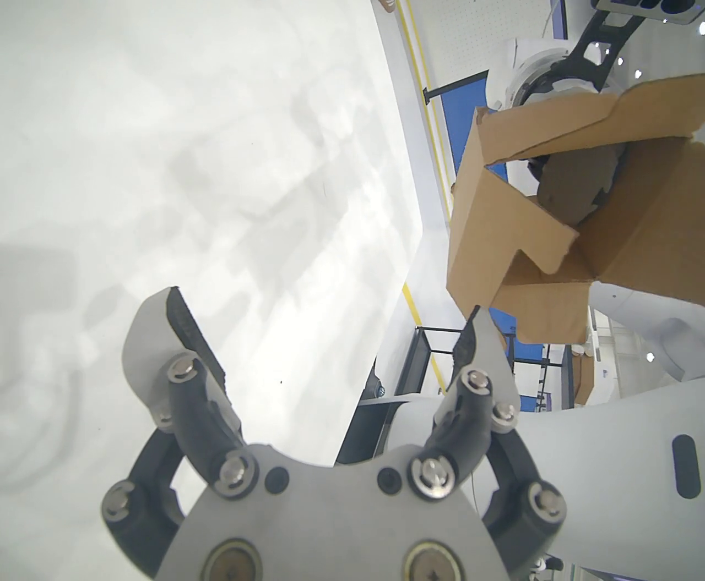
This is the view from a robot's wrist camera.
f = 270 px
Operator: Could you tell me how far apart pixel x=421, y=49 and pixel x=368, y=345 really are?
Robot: 299.3 centimeters.
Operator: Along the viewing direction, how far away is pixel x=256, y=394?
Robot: 26.0 centimeters.
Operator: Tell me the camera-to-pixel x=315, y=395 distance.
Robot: 34.0 centimeters.
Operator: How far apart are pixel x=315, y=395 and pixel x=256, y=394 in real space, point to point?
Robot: 10.1 centimeters.
